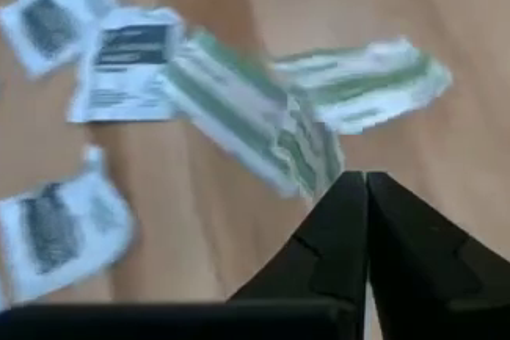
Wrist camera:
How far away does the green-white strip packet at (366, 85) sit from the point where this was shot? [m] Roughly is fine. Roughly 0.21 metres from the viewpoint.
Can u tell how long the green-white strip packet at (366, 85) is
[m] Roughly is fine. 0.06 metres, roughly.
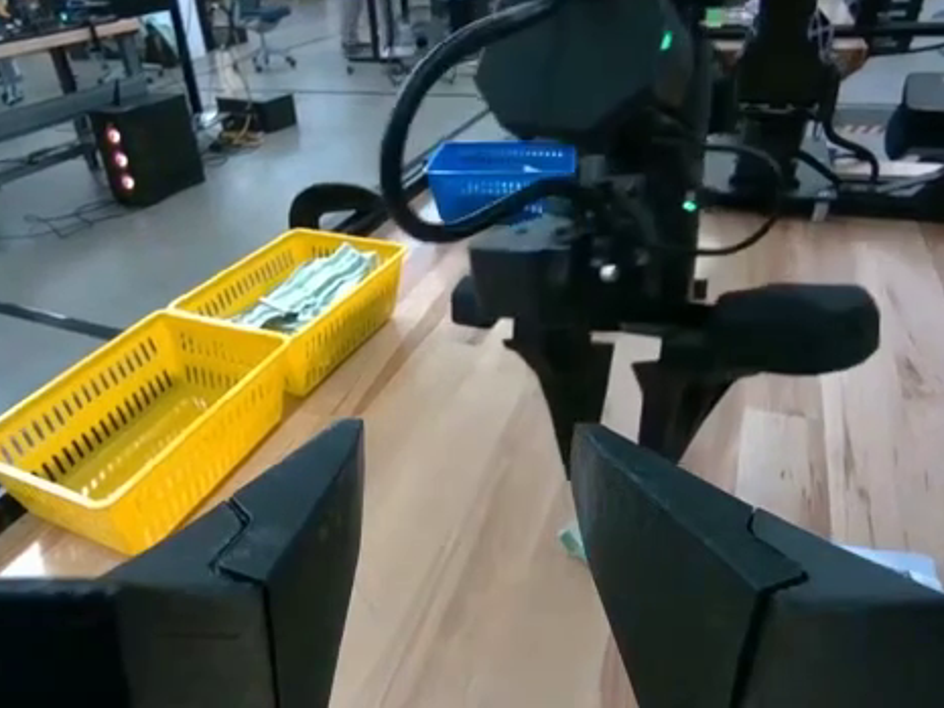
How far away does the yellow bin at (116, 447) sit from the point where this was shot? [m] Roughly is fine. Roughly 0.42 metres from the viewpoint.
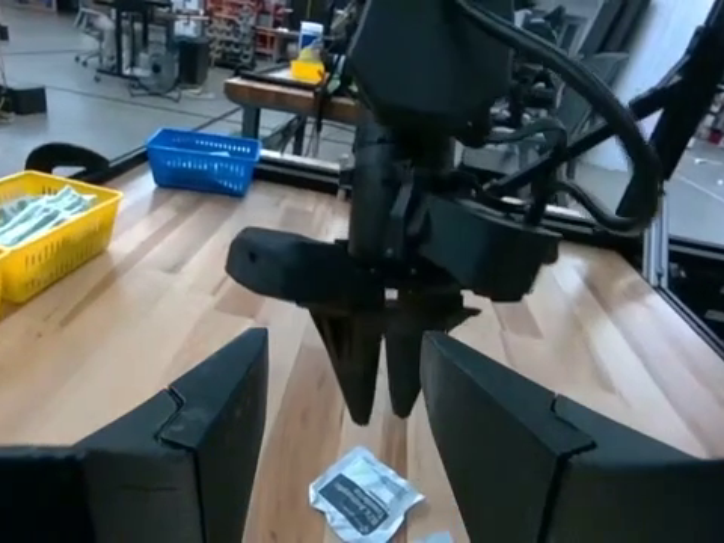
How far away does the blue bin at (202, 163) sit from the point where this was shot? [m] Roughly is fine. Roughly 0.66 metres from the viewpoint.
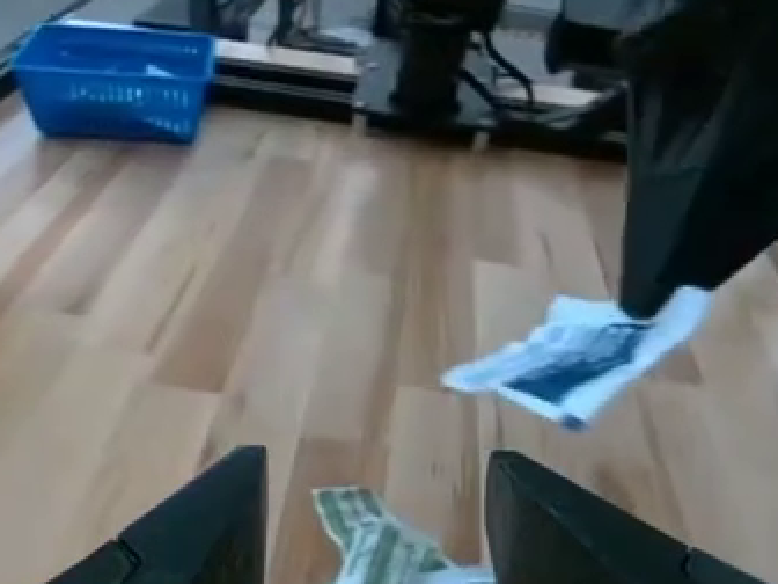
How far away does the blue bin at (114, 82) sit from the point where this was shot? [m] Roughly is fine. Roughly 0.58 metres from the viewpoint.
